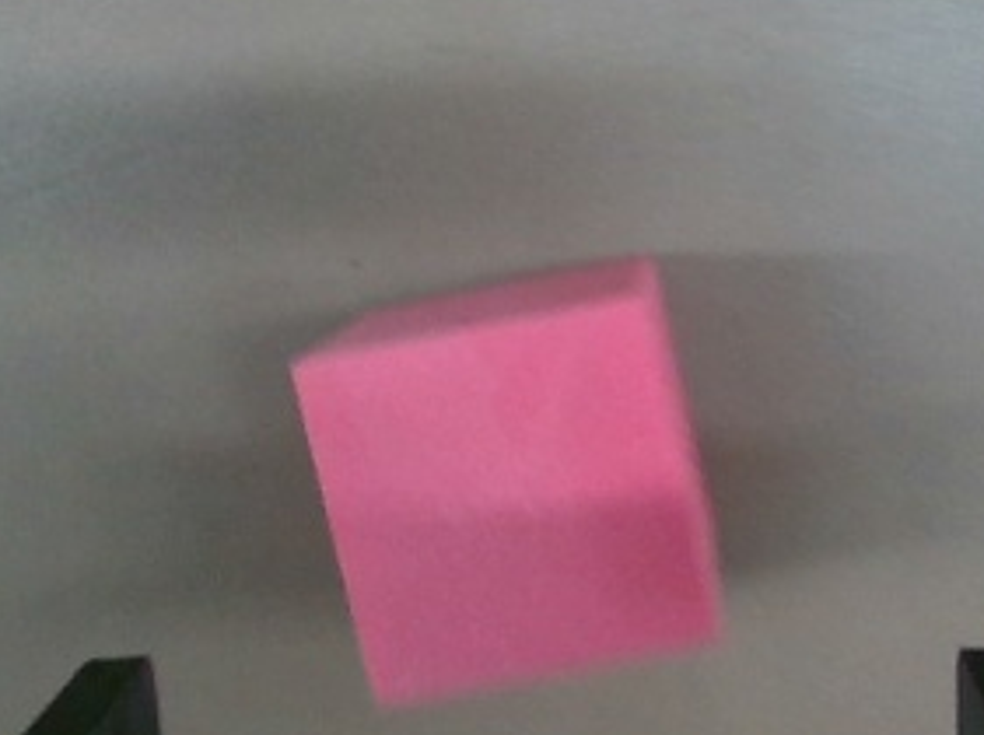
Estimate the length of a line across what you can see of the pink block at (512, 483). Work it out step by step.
Actual size ≈ 6.1 cm
Edge pixels: (329, 523), (692, 444)
Apparent size = sqrt((692 - 329)^2 + (523 - 444)^2) = 371 px
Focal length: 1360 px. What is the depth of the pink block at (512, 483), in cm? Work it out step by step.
Depth = focal length * actual size / apparent size = 1360 * 6.1 / 371 = 22.4 cm
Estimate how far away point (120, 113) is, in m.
0.276
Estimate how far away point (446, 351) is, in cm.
21.6
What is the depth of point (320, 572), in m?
0.280
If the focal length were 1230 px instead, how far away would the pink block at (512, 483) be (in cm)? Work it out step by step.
Depth = focal length * actual size / apparent size = 1230 * 6.1 / 371 = 20.2 cm
